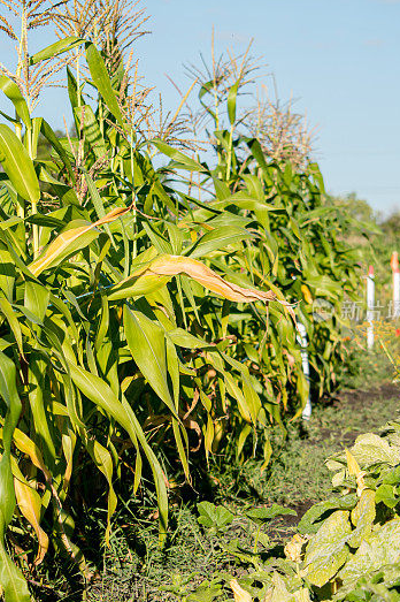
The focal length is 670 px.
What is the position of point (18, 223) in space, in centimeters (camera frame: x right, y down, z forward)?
(-55, -23, 201)

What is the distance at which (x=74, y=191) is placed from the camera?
2.19 metres

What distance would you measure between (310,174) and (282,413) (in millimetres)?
1822

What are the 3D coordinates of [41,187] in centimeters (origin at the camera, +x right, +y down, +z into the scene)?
(-62, -44, 261)

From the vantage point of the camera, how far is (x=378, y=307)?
374 inches

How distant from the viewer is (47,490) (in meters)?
2.01

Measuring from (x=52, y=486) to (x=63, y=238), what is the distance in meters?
0.70

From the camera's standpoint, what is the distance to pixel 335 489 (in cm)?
319

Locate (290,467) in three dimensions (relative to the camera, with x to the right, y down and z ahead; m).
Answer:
(0.50, 0.92, 3.69)

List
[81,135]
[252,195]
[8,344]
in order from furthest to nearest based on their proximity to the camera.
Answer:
1. [252,195]
2. [81,135]
3. [8,344]

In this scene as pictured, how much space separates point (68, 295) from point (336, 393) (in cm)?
428

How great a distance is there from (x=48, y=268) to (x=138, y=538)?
1201 mm

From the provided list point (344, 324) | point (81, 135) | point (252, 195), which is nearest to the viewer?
point (81, 135)

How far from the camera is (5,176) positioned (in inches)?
113

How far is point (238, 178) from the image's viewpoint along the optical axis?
393cm

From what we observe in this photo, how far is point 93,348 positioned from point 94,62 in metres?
0.95

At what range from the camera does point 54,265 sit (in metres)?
1.93

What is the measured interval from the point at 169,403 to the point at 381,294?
12097 mm

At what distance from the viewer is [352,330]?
554 cm

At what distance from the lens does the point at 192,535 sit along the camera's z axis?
2718 millimetres

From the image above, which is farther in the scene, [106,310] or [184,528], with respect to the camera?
[184,528]

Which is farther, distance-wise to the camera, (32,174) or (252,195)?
(252,195)

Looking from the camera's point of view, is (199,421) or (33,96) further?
(199,421)
